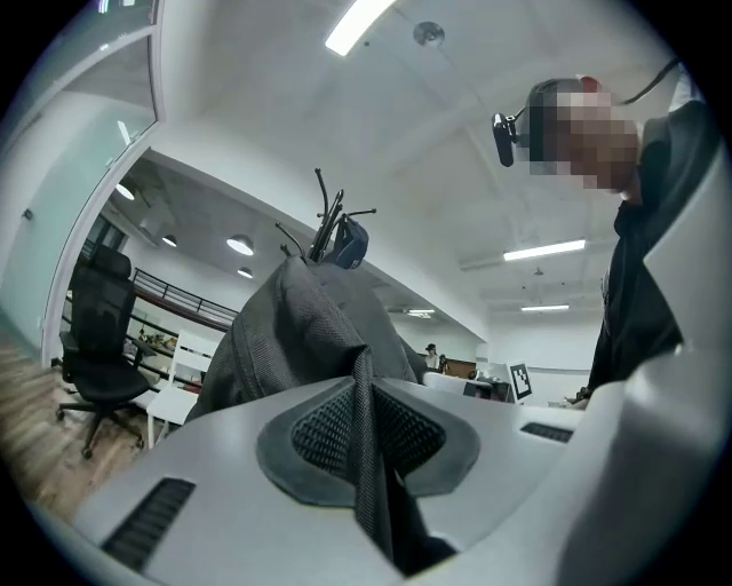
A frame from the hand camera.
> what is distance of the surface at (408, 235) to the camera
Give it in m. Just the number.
2.906
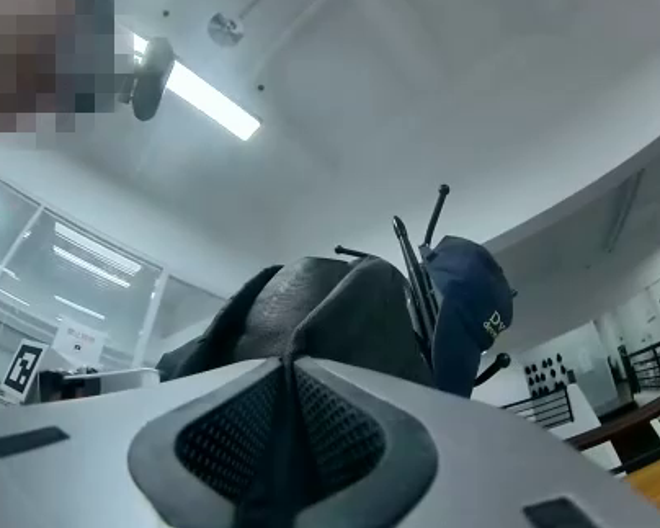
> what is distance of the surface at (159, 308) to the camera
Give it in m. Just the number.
1.709
